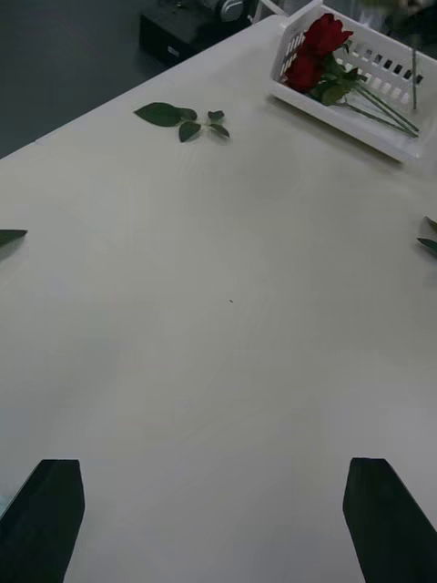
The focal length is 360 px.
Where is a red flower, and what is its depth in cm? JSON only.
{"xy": [325, 35], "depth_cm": 66.4}
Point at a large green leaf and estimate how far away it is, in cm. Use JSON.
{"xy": [14, 233], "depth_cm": 40.6}
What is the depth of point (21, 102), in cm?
169.9
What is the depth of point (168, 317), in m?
0.398
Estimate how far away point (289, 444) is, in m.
0.352
